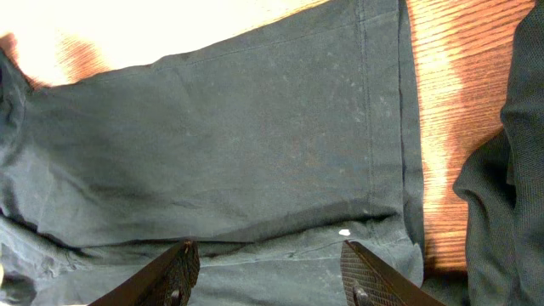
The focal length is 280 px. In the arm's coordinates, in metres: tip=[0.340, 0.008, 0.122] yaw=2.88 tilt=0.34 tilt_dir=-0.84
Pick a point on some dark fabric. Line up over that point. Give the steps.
Dark fabric: pixel (499, 184)
Where the gripper would land: (318, 157)
Offset right in the picture: about 0.115 m
Offset up in the picture: about -0.002 m
Picture right, in the arm's axes = (cos(yaw), sin(yaw)) = (cos(2.88), sin(2.88)) = (-0.966, 0.259)
Picture up, in the arm's axes = (-sin(yaw), cos(yaw)) = (-0.259, -0.966)
Move = offset right * picture right + offset up * picture up = 0.115 * (-0.966, 0.259) + (-0.002) * (-0.259, -0.966) = (-0.111, 0.032) m
Target = tip + move = (0.340, 0.008) + (-0.111, 0.032) = (0.229, 0.040) m
Distance to move = sqrt((-0.111)^2 + 0.032^2) = 0.116 m
Already lined up (within 0.02 m)? 0.116 >= 0.02, so no
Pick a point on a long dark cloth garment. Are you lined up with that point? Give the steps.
Long dark cloth garment: pixel (236, 147)
Where the gripper would land: (318, 157)
Offset right in the picture: about -0.070 m
Offset up in the picture: about 0.004 m
Picture right, in the arm's axes = (cos(yaw), sin(yaw)) = (cos(2.88), sin(2.88)) = (-0.966, 0.259)
Picture up, in the arm's axes = (-sin(yaw), cos(yaw)) = (-0.259, -0.966)
Move = offset right * picture right + offset up * picture up = -0.070 * (-0.966, 0.259) + 0.004 * (-0.259, -0.966) = (0.067, -0.022) m
Target = tip + move = (0.340, 0.008) + (0.067, -0.022) = (0.407, -0.014) m
Distance to move = sqrt(0.067^2 + (-0.022)^2) = 0.071 m
Lined up (within 0.02 m)? 0.071 >= 0.02, so no
